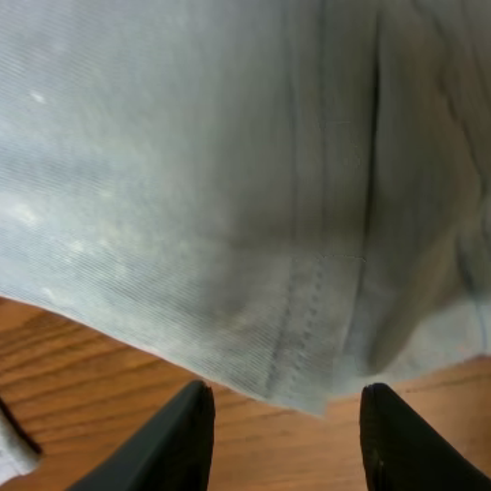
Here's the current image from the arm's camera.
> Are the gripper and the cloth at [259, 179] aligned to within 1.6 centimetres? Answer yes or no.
No.
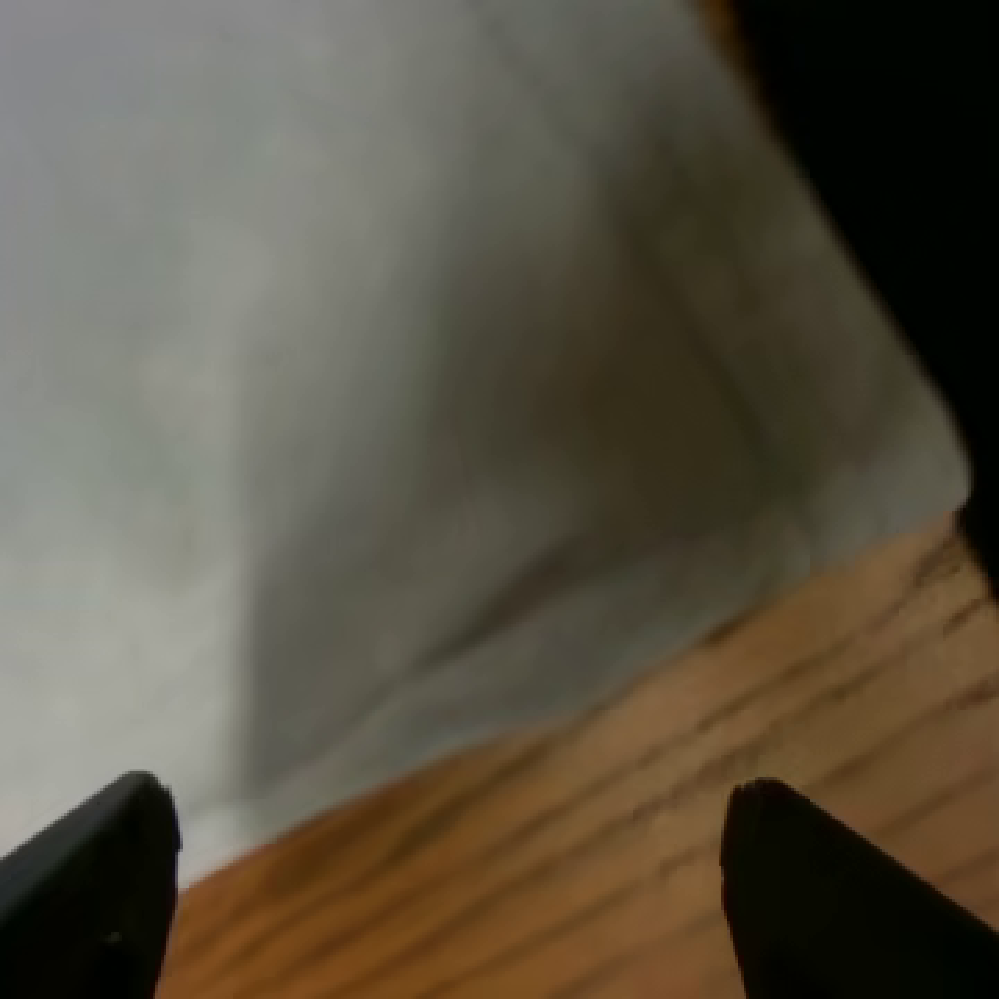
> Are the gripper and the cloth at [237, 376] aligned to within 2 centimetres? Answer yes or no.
No.
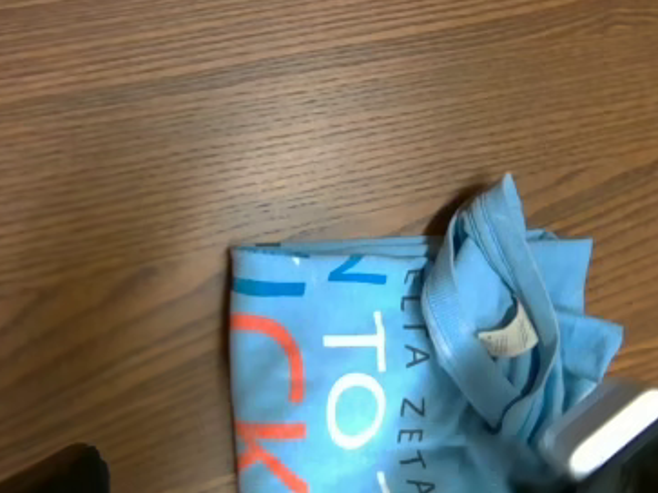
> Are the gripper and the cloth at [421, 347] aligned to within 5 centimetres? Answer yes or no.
No.
